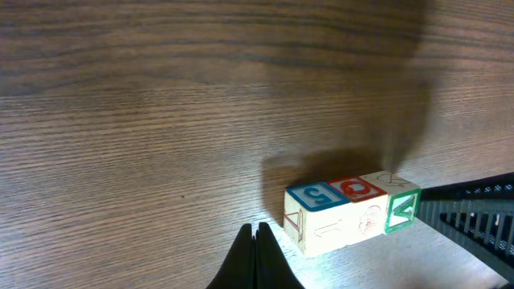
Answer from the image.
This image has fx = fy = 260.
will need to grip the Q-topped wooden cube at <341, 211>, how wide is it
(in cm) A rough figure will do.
4 centimeters or so.
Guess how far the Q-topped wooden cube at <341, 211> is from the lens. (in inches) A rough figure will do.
Around 6 inches.
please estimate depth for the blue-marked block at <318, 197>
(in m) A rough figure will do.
It's roughly 0.16 meters from the lens.
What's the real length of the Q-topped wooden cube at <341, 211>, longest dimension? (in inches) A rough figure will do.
Somewhere around 4 inches.
